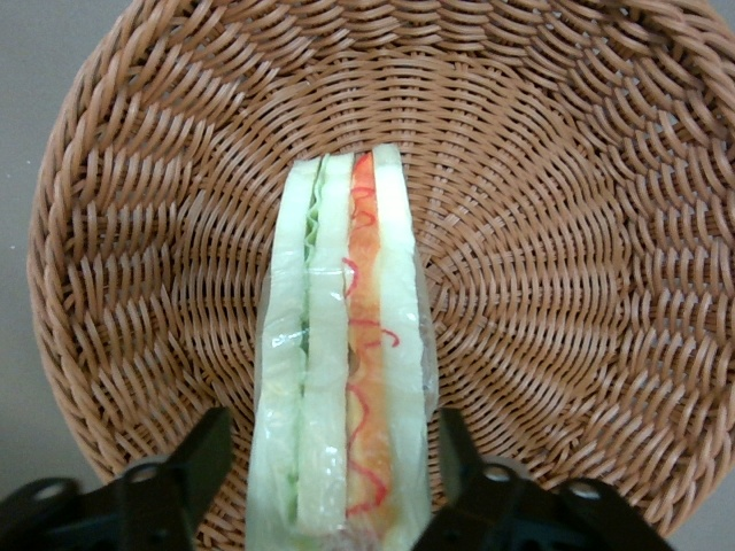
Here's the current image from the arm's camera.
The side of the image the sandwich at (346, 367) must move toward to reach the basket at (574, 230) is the right.
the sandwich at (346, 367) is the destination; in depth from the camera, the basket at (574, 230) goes closer
